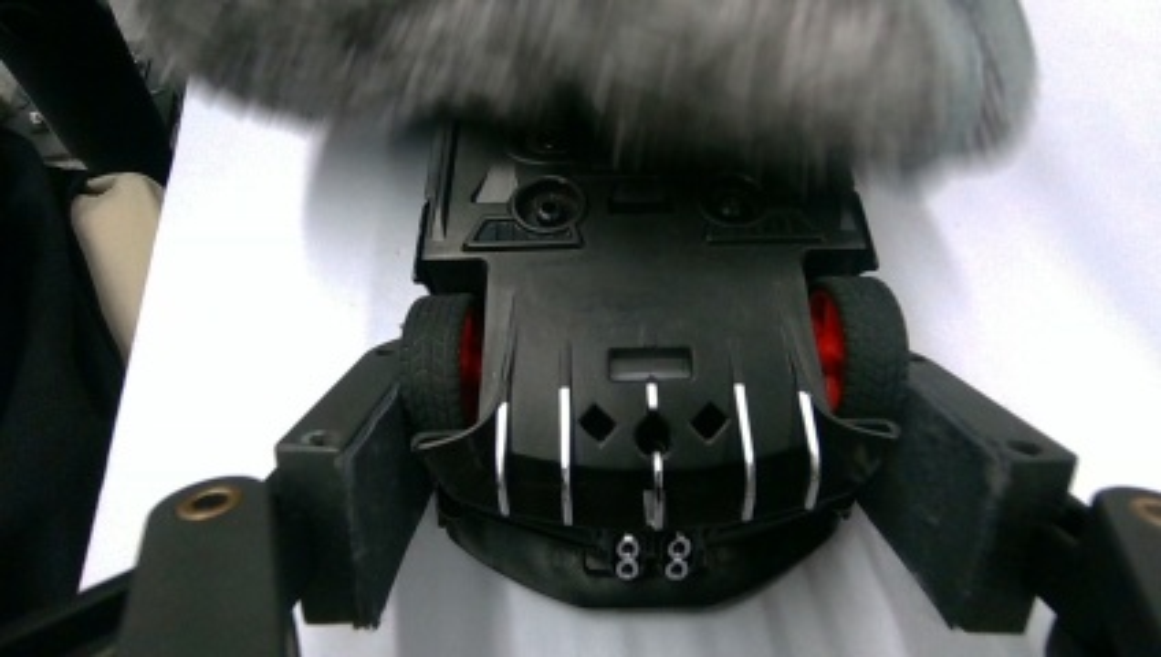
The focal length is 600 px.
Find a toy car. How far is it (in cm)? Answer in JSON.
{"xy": [655, 349], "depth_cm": 7.2}
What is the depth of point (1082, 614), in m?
0.06
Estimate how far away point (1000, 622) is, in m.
0.07
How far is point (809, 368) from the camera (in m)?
0.07
